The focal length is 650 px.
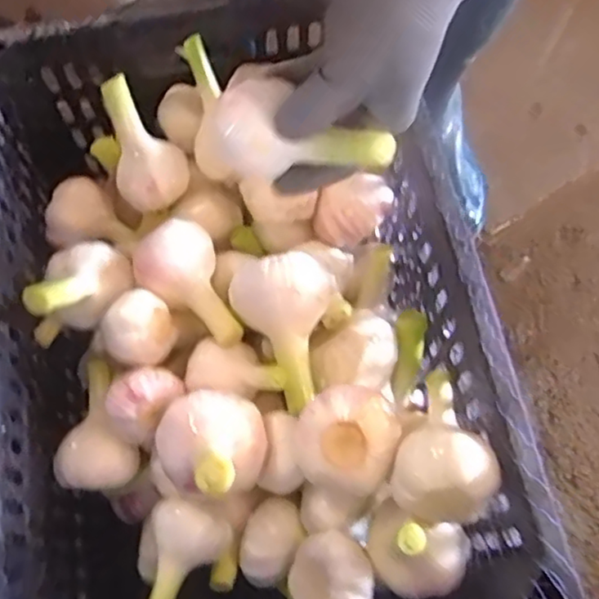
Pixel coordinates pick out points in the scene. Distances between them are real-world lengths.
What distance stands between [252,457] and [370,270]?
16.5cm

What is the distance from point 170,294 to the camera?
423mm

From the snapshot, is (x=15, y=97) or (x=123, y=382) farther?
(x=15, y=97)

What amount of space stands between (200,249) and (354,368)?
5.09 inches

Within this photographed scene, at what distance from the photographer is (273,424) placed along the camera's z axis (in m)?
0.41

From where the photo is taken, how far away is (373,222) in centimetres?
45.2

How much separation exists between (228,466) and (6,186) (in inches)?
9.99

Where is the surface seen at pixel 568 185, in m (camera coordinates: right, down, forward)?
(0.275, -0.117, 0.665)

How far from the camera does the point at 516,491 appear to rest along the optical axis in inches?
13.25

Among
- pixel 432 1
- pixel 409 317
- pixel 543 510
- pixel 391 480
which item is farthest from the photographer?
pixel 409 317

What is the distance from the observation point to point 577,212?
0.65m

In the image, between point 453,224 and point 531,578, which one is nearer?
point 531,578

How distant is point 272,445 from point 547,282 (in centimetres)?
35.7

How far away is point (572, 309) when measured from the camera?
612mm

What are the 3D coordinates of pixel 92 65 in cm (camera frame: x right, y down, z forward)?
(-15.5, -17.5, 48.4)

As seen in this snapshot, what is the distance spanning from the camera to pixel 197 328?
457 millimetres

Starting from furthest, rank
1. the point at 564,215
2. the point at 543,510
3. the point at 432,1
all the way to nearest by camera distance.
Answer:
the point at 564,215 → the point at 543,510 → the point at 432,1

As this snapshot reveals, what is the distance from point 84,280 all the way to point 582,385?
43.6cm

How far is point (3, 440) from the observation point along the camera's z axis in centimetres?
37.1

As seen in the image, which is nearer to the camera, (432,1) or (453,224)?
(432,1)

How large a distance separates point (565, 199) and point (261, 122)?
43.1 centimetres

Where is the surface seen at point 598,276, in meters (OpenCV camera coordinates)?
(0.286, -0.022, 0.622)

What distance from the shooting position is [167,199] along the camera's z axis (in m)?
0.47
